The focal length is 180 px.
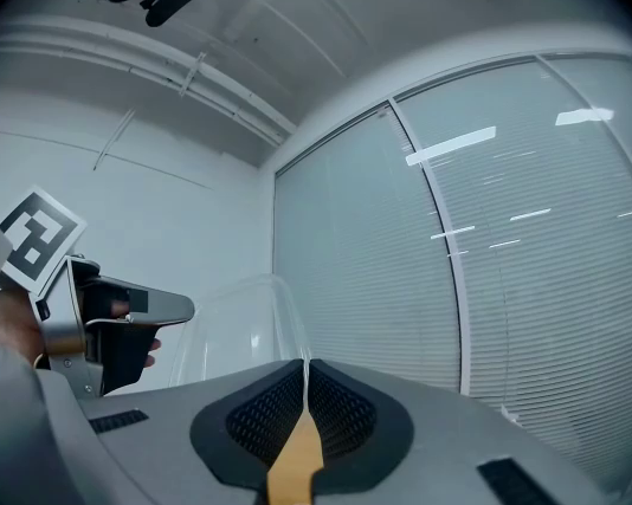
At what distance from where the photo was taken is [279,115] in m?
1.274

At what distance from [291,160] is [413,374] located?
1563mm

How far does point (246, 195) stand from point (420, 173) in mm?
1305

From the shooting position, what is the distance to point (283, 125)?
4.441 feet

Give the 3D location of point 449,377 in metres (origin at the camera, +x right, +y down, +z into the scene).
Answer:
(0.513, 0.463, 0.491)

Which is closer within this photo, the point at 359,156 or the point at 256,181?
the point at 359,156

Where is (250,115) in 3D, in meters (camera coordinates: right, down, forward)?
(-0.513, -1.111, 1.214)

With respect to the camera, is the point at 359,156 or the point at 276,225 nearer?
the point at 359,156

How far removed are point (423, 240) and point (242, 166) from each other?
1.584 meters

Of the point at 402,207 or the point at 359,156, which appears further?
the point at 359,156

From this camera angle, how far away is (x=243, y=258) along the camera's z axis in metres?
1.262

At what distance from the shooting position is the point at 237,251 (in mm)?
1242

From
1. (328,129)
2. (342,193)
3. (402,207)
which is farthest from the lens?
(328,129)

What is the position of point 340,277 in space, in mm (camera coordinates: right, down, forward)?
(124, 126, 902)

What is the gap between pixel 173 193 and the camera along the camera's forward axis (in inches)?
38.53

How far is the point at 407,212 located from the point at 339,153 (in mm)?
631

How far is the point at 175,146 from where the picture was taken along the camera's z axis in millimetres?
1049

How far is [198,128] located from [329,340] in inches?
76.16

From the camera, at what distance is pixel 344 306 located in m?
0.846

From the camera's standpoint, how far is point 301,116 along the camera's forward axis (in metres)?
1.443

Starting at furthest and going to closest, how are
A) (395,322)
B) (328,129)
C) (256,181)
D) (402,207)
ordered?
(256,181)
(328,129)
(402,207)
(395,322)

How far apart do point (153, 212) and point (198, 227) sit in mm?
302

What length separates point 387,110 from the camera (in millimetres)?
928
